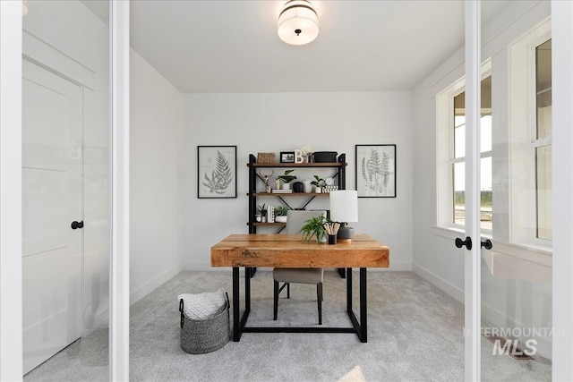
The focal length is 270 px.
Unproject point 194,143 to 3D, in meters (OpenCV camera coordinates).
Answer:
(-1.40, -0.73, 4.16)

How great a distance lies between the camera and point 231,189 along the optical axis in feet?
13.6

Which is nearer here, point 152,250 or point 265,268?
point 152,250

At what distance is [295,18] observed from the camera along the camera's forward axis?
2066mm

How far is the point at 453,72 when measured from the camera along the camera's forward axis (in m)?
3.02

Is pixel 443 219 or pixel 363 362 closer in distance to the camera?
pixel 363 362

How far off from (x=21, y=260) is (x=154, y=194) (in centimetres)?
263

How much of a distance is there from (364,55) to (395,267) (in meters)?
2.91

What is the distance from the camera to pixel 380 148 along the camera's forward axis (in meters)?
4.05

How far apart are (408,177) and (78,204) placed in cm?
395

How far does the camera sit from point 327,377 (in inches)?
66.5

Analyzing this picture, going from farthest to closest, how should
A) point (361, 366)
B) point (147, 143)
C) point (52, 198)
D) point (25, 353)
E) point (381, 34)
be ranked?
1. point (147, 143)
2. point (381, 34)
3. point (361, 366)
4. point (52, 198)
5. point (25, 353)

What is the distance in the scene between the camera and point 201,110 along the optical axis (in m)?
4.16

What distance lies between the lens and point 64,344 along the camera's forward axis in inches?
45.3

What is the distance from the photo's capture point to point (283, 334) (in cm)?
221

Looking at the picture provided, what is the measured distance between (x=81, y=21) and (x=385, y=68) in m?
3.09

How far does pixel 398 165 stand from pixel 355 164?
63 cm

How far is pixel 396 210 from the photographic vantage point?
407cm

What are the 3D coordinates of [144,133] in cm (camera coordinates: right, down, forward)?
(-163, -66, 312)

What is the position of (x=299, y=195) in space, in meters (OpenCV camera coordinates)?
(0.19, 0.06, 3.89)

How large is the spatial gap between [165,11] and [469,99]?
7.73 feet

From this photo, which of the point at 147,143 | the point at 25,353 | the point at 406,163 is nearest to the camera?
the point at 25,353
